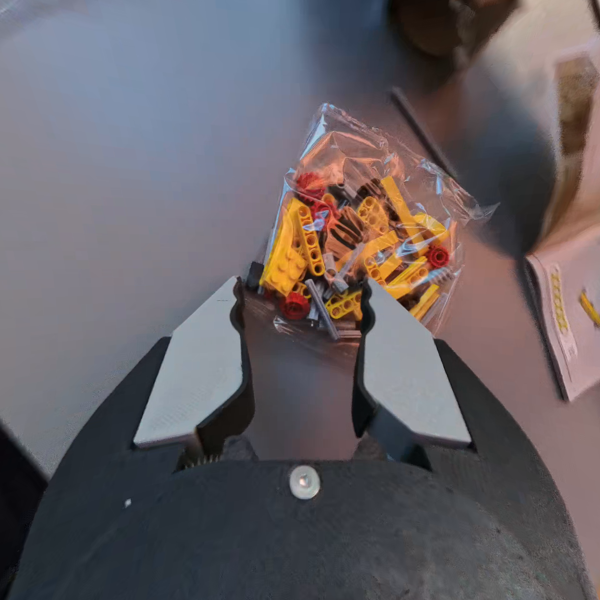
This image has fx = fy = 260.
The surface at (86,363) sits 139 millimeters from the camera.
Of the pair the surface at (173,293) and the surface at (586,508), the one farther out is the surface at (586,508).
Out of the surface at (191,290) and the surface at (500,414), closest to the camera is the surface at (500,414).
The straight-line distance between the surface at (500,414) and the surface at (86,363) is 180 millimeters.
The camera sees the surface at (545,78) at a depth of 195 millimeters.
